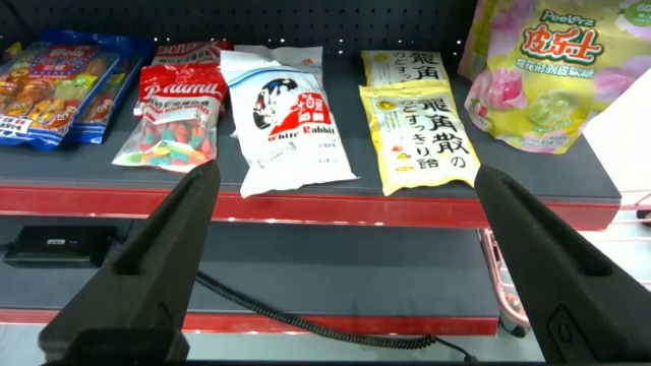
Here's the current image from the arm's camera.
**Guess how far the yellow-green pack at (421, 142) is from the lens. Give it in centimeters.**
35.7 cm

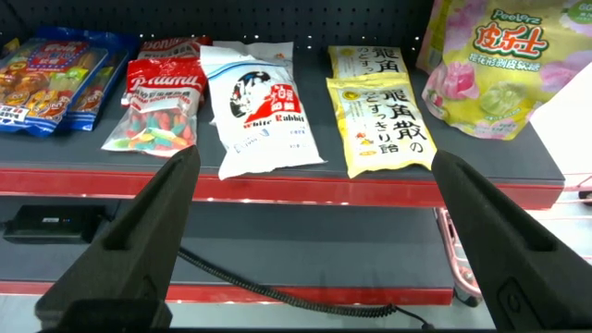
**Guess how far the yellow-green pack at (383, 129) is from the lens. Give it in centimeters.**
35.7 cm

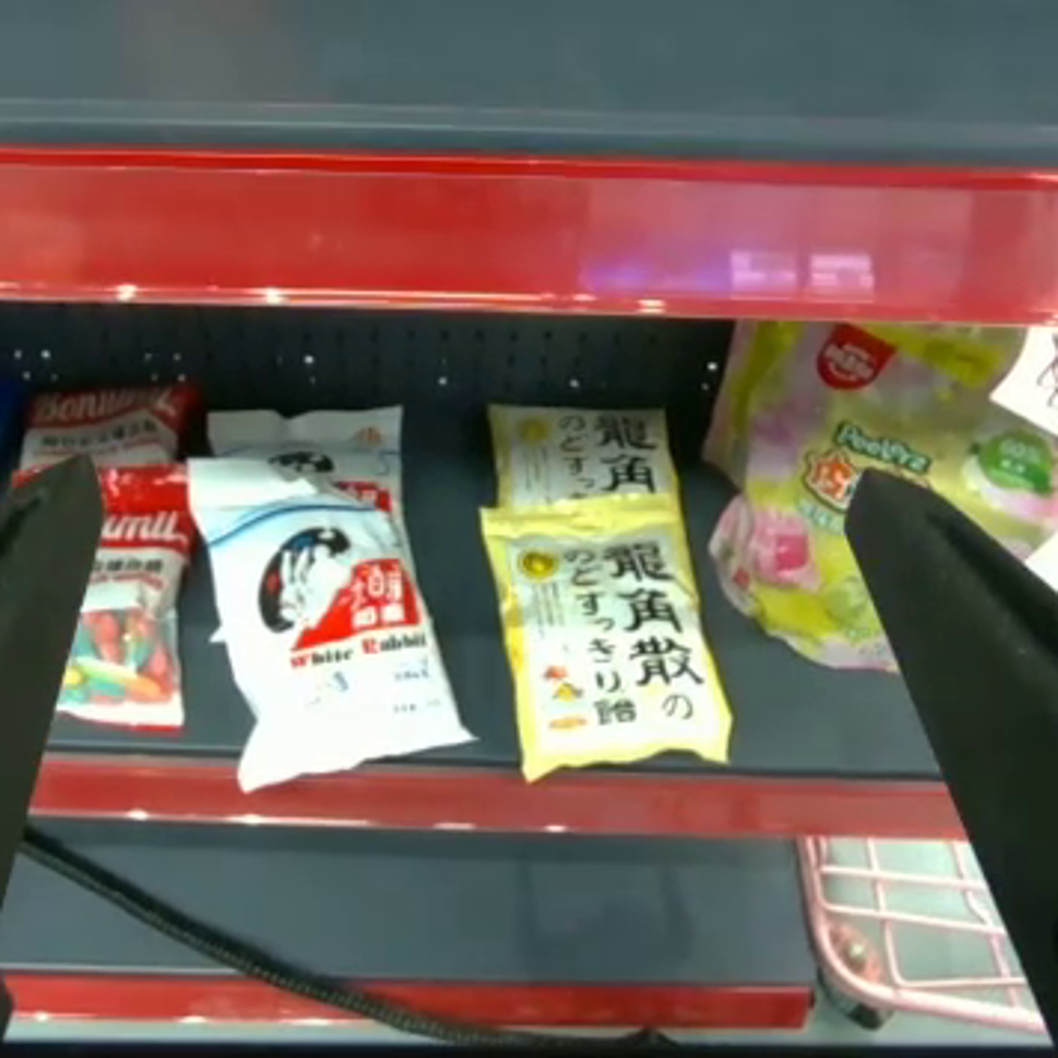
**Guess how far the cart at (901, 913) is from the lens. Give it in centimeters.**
73.5 cm

